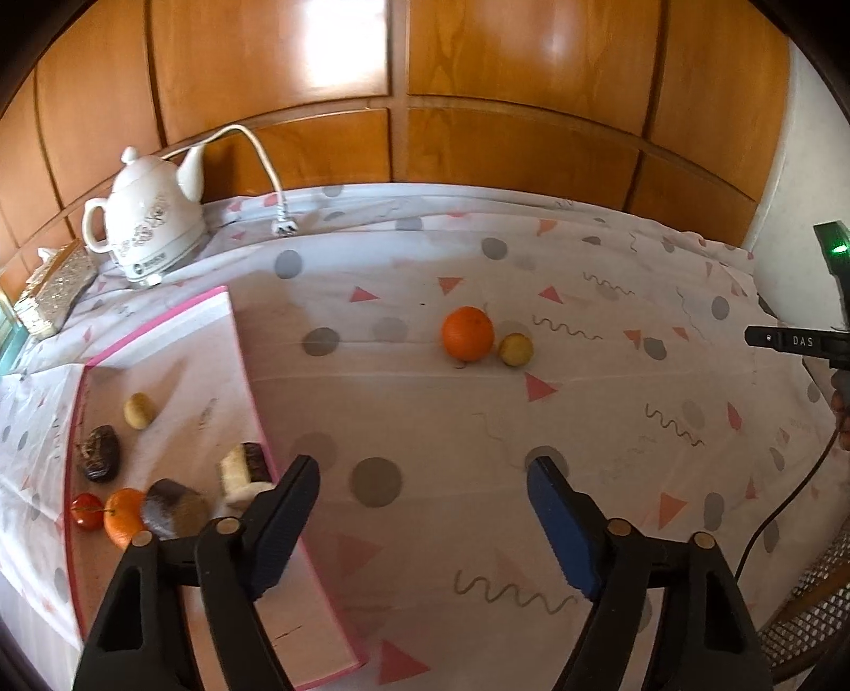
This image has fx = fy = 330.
If y increases upward from the bottom of the image, is the y of the white teapot-shaped kettle minus the y of the small yellow fruit at (515, 348) negative or positive? Positive.
Would the white teapot-shaped kettle appear on the right or left if this photo were shown unmirrored? Left.
In the camera image, which one lacks the other on its left side: the white teapot-shaped kettle or the small yellow fruit at (515, 348)? The white teapot-shaped kettle.
